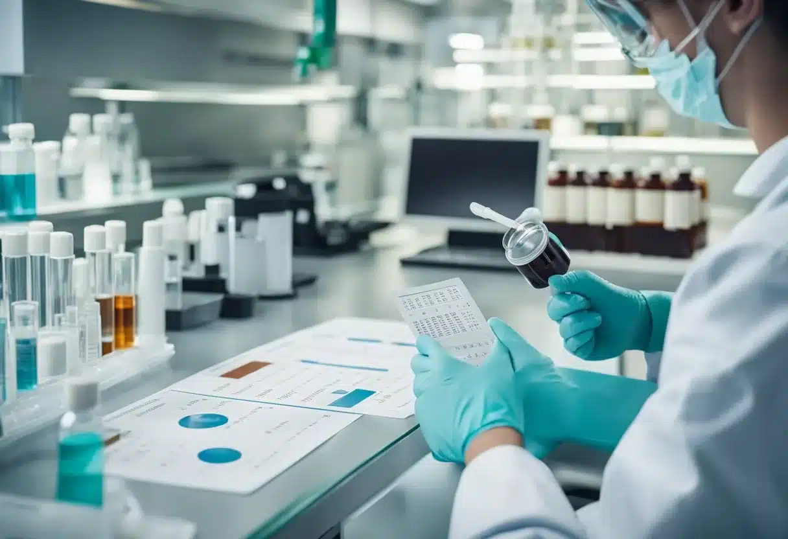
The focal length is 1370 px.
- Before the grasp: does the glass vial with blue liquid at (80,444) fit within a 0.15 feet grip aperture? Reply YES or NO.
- YES
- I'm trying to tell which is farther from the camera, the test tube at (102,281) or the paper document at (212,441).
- the test tube
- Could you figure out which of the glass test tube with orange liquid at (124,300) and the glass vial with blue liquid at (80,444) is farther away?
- the glass test tube with orange liquid
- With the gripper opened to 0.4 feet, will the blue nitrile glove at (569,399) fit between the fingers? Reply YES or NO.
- YES
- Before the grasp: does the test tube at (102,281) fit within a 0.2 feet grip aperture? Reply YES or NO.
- YES
